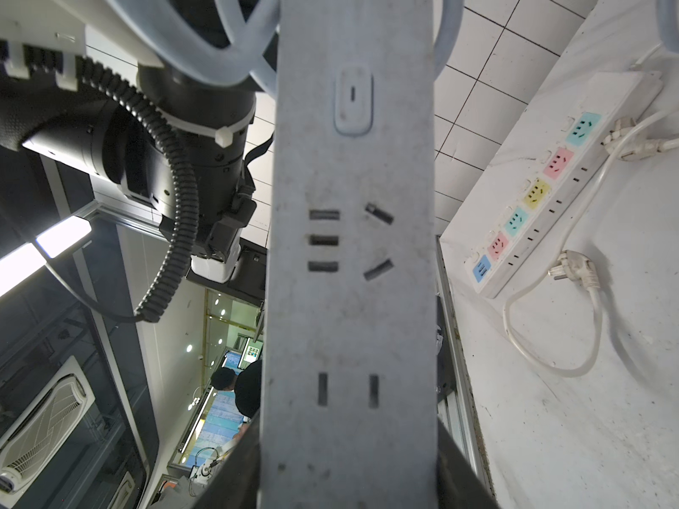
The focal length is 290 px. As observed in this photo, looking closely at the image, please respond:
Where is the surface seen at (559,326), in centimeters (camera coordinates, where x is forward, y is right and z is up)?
(32.4, 25.6, -7.8)

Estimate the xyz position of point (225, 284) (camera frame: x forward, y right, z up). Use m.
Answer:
(0.462, -0.181, -0.045)

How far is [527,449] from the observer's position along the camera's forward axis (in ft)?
1.031

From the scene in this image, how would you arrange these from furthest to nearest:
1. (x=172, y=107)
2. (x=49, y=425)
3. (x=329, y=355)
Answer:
(x=49, y=425), (x=172, y=107), (x=329, y=355)

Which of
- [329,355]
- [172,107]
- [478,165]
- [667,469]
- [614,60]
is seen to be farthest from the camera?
[478,165]

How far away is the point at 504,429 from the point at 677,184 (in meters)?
0.300

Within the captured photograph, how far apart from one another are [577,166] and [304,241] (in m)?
0.410

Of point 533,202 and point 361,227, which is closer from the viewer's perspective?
point 361,227

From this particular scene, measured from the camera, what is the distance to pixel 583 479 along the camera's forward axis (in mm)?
252

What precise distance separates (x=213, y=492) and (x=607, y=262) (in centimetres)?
38.5

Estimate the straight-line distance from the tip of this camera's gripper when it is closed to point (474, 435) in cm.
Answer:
40.4

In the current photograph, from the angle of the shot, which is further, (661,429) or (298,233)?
(661,429)

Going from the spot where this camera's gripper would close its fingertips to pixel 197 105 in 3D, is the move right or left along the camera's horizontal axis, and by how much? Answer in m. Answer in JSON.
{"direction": "left", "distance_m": 0.077}

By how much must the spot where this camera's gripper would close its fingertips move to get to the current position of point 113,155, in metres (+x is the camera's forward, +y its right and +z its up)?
(0.086, -0.144, 0.107)

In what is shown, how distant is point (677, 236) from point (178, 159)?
0.386 meters

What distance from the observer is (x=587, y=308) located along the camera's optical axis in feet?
0.977

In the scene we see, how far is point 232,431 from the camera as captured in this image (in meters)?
3.191

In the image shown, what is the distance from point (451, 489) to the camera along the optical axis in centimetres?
6.4

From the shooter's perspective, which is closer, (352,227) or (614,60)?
(352,227)

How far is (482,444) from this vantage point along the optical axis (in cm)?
38.1

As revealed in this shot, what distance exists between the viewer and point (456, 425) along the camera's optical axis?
43.6cm

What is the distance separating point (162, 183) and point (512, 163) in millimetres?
557

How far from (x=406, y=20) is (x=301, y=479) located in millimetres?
113

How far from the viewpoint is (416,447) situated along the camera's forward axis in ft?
0.226

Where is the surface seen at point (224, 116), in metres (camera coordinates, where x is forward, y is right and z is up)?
(0.156, -0.062, 0.070)

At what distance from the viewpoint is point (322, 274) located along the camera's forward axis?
0.237 ft

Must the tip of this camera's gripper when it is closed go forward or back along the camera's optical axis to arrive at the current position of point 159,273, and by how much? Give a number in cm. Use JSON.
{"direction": "forward", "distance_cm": 4.6}
